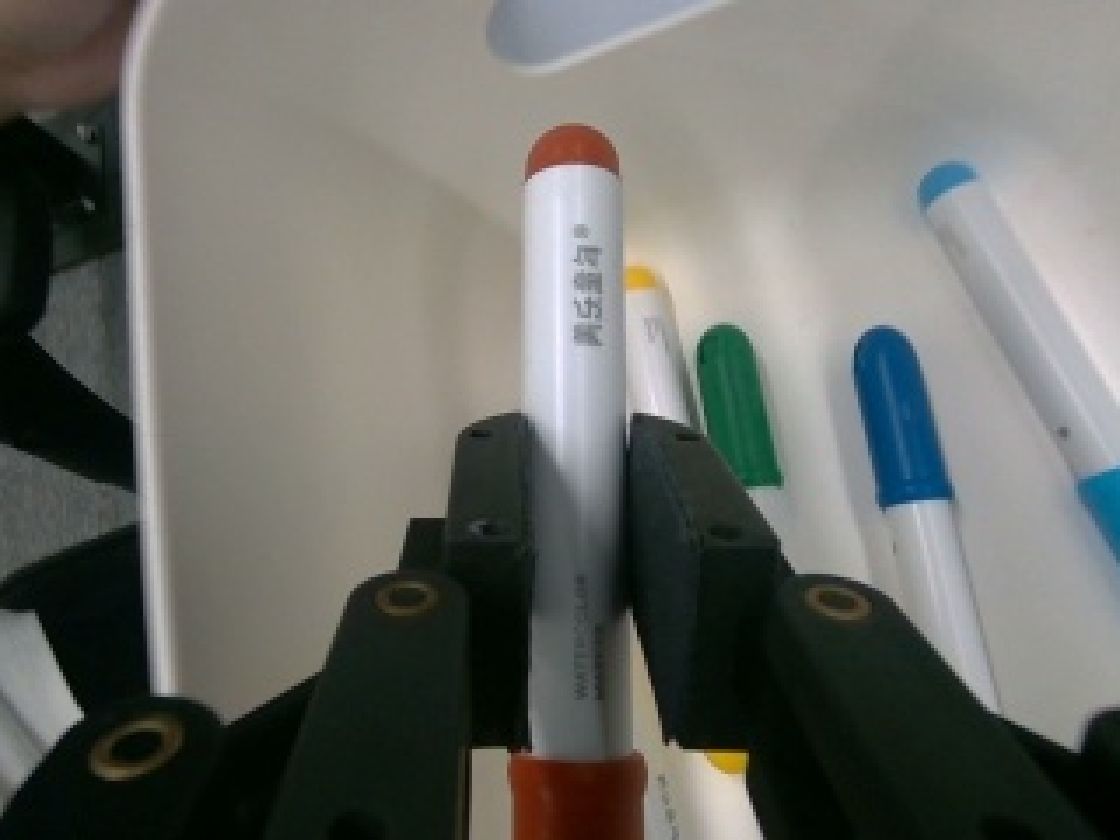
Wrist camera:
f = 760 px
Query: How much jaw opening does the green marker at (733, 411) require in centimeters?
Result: 1.6
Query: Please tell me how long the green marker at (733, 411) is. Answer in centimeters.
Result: 4.4
